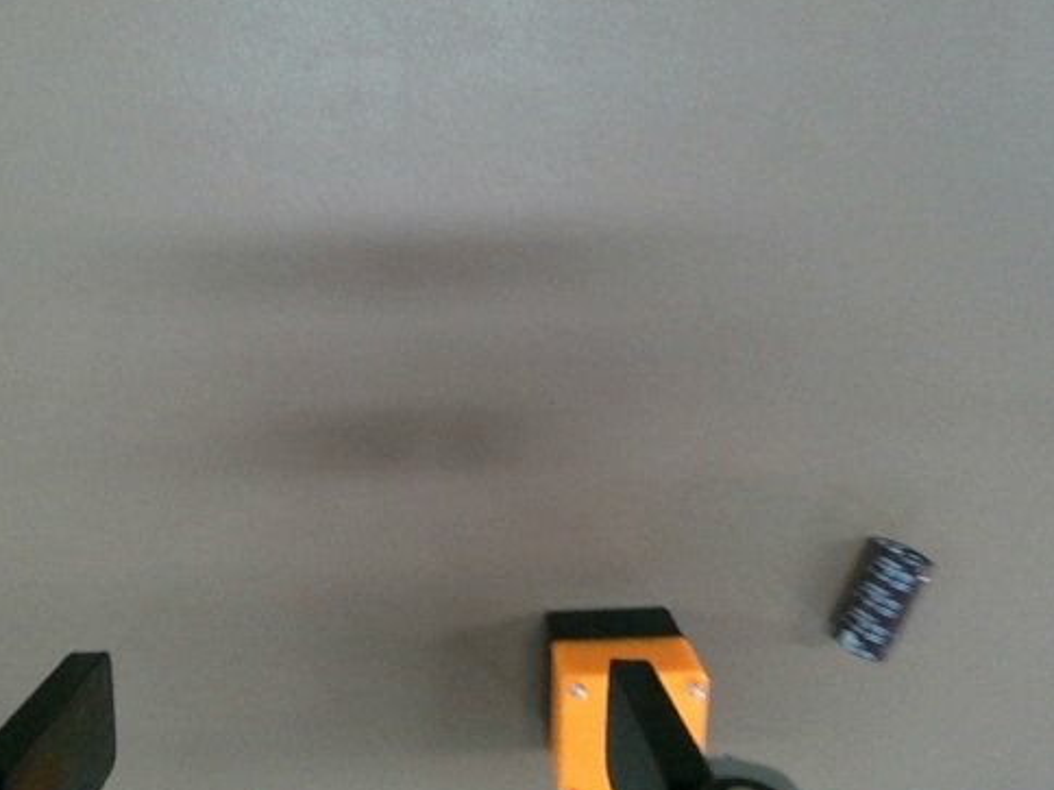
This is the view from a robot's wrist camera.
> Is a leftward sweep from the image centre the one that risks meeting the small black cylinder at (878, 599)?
No.
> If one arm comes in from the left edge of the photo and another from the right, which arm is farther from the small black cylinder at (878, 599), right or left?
Left.
